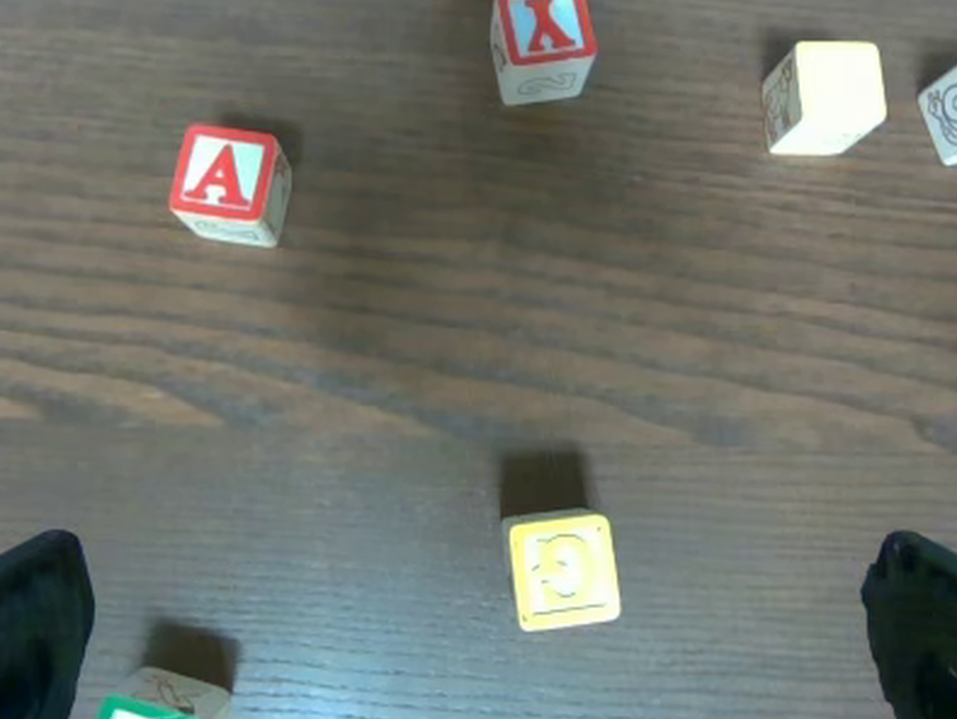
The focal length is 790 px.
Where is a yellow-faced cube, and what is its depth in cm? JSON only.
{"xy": [555, 542], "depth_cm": 23.2}
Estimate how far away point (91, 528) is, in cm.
25.5
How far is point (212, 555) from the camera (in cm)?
25.6
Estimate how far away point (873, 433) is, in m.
0.275
